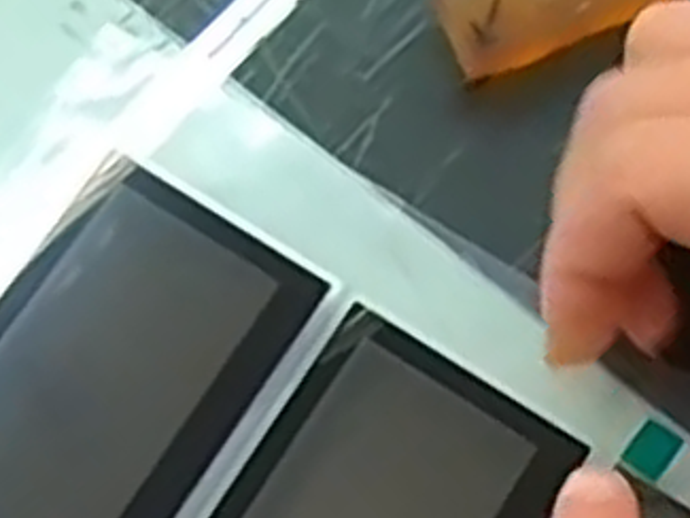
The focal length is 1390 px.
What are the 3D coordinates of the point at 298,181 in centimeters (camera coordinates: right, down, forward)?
(-1.0, -1.6, 28.1)

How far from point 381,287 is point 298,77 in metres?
0.05

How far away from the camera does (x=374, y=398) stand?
26.6 centimetres

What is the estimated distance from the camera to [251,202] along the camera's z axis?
0.28 m

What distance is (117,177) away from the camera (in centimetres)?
27.6

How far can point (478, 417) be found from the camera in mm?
265

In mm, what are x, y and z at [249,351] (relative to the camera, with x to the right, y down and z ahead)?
(-19, 18, 268)

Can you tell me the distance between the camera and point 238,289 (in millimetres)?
270

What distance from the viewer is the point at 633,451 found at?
0.26 m

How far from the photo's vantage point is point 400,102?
28.6cm

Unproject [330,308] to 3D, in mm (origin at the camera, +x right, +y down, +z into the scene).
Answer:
(-3, 10, 268)

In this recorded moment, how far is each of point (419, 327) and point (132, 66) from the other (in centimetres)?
8.0

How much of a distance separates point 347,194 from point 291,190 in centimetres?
1.1

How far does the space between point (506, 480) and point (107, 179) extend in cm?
9.8

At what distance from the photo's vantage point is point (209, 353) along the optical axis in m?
0.27

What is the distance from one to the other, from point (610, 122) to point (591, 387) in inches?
2.15

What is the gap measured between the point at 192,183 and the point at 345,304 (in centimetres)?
3.9

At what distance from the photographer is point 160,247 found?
273 millimetres
